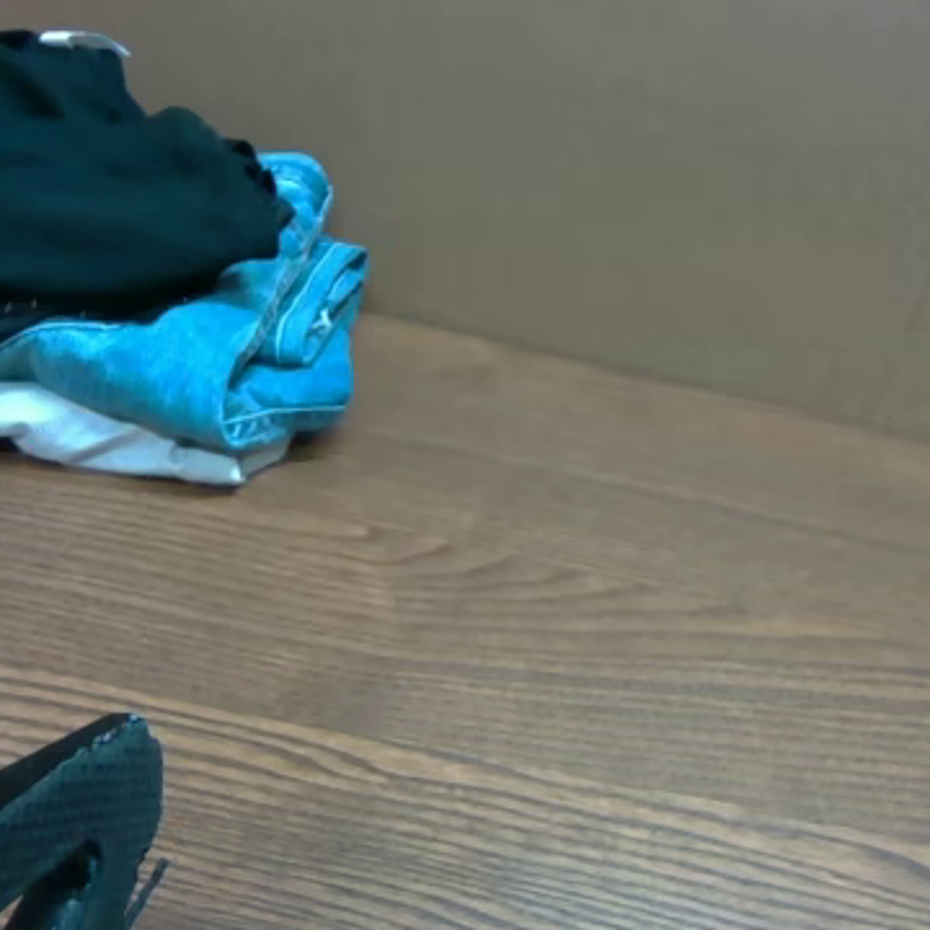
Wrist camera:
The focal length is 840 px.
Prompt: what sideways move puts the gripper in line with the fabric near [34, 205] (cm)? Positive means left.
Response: +22.2

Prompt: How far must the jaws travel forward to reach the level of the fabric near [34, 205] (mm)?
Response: 291

